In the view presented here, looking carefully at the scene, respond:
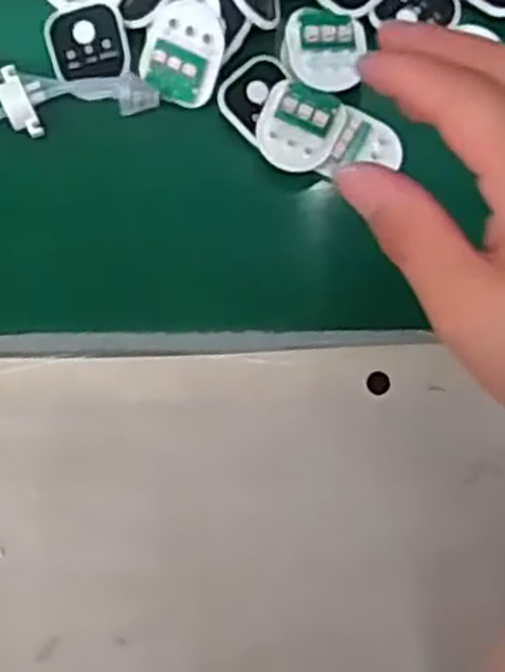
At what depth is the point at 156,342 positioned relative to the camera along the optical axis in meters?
0.46

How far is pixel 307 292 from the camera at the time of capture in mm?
510

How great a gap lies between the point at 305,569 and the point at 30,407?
0.577 feet

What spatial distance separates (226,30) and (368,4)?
3.82 inches

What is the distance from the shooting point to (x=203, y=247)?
52.0 centimetres

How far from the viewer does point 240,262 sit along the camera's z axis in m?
0.52

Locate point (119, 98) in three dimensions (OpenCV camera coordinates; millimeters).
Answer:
(-82, -147, 514)

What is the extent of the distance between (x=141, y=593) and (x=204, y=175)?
26.2 cm

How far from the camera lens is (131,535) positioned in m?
0.42

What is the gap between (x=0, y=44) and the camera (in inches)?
21.59

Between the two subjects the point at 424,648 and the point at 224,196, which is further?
the point at 224,196

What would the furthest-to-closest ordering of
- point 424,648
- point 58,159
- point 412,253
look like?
point 58,159 → point 424,648 → point 412,253

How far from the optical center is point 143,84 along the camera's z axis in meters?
0.52

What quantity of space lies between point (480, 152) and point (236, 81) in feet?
1.01

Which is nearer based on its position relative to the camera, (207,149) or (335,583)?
(335,583)

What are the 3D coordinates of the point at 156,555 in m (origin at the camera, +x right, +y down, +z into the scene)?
(-0.052, 0.119, 0.423)

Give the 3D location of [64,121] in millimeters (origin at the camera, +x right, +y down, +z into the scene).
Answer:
(-118, -133, 516)

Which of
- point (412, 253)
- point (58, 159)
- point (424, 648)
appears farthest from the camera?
point (58, 159)

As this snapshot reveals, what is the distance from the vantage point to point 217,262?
519mm

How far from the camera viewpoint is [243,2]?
0.52m

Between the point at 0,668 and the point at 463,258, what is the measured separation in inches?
12.99

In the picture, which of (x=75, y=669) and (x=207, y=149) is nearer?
(x=75, y=669)

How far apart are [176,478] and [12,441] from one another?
3.69 inches
